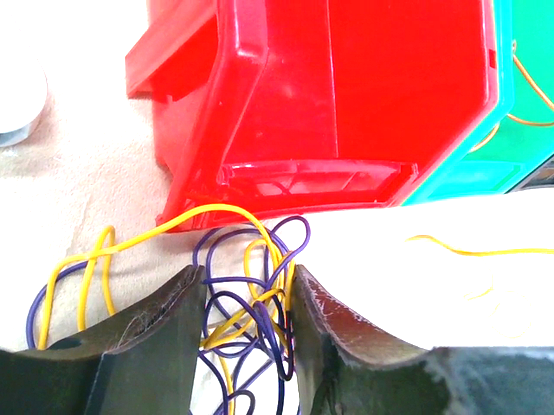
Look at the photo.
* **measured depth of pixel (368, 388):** 4.7 centimetres
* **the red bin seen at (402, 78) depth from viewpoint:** 16.9 centimetres
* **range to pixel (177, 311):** 9.6 centimetres
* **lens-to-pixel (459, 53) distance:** 14.9 centimetres
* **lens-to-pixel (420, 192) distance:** 18.3 centimetres
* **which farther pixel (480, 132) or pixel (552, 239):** pixel (552, 239)
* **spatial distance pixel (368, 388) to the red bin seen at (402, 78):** 15.3 centimetres
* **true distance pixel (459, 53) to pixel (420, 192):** 6.4 centimetres
